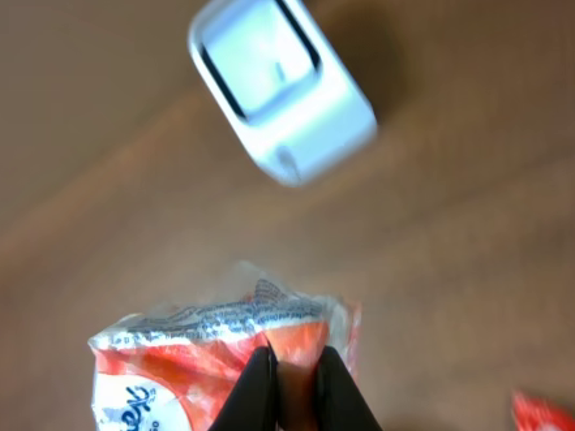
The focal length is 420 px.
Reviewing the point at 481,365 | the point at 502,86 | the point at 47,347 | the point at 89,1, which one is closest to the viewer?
the point at 481,365

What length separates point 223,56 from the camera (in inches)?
12.17

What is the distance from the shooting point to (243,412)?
0.213 feet

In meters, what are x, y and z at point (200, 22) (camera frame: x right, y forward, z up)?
(-0.066, 0.320, 0.146)

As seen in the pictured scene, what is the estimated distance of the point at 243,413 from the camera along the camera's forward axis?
0.07 meters

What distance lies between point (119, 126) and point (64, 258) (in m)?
0.17

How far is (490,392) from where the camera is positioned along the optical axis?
0.830ft

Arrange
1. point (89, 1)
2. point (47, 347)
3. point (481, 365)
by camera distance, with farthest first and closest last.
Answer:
point (47, 347), point (89, 1), point (481, 365)

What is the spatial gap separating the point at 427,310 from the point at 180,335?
0.21 metres

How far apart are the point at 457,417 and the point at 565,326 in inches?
3.35

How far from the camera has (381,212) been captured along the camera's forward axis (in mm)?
311

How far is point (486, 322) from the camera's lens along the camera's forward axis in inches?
10.32

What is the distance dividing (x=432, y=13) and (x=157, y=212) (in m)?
0.31

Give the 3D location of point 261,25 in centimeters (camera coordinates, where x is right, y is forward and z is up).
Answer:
(-1.8, 29.7, 13.5)

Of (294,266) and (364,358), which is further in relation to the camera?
(294,266)

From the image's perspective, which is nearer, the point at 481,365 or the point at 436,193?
the point at 481,365

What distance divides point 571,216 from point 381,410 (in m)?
0.17

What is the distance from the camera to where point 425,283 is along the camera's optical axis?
0.937 ft

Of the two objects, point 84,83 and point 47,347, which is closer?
point 84,83

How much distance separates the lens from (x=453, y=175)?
0.29m

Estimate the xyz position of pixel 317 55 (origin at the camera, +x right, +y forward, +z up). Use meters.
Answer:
(0.021, 0.286, 0.109)

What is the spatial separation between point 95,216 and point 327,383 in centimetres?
45.7

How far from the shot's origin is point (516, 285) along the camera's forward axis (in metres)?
0.26
